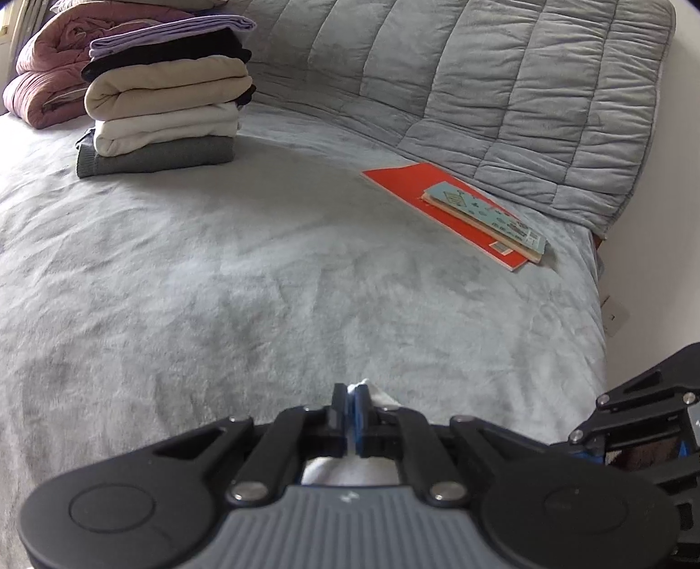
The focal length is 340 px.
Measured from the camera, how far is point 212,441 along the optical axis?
8.2 cm

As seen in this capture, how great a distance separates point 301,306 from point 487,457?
0.151 m

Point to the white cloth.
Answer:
(380,398)

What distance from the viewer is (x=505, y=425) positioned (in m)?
0.161

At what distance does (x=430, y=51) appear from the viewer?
0.507 m

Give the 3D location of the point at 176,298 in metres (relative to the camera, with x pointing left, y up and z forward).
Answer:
(0.101, -0.007, 0.181)

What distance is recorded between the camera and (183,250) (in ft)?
0.723

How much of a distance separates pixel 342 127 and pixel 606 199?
19.23 inches

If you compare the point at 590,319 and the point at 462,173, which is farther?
the point at 462,173

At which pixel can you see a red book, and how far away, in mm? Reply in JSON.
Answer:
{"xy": [429, 210], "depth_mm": 390}

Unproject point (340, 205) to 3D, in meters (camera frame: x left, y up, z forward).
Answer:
(0.009, 0.079, 0.336)

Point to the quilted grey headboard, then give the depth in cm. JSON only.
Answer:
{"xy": [490, 75], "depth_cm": 47.4}

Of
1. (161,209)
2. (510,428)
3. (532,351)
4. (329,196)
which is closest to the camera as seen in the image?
(510,428)

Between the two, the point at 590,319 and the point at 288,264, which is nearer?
the point at 288,264

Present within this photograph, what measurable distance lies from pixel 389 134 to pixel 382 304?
0.442 meters

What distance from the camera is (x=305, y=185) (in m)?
0.358

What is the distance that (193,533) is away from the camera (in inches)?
1.64

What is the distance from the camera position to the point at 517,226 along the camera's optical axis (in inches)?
16.00

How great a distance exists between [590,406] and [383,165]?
41.2 cm

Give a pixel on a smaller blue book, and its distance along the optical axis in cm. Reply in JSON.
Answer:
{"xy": [490, 220], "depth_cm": 38.8}

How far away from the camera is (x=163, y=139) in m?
0.318

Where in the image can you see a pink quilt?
(50, 70)
